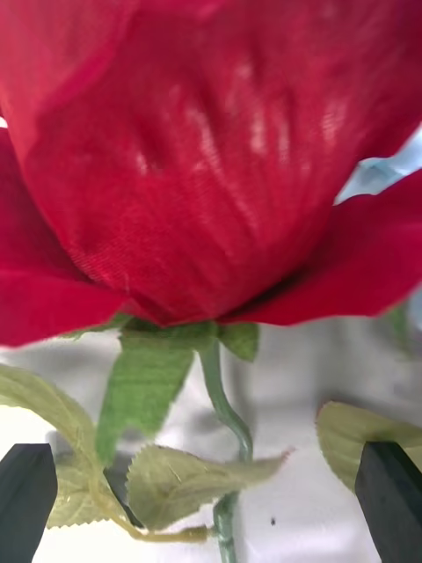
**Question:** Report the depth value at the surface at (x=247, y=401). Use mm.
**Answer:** 113

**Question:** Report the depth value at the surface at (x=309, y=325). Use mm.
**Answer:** 108

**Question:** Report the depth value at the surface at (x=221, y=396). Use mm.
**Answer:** 112

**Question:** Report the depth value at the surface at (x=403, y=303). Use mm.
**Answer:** 107

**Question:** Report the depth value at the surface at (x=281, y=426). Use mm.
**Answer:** 115

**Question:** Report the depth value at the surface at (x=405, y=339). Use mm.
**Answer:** 110

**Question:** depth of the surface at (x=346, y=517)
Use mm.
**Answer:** 125

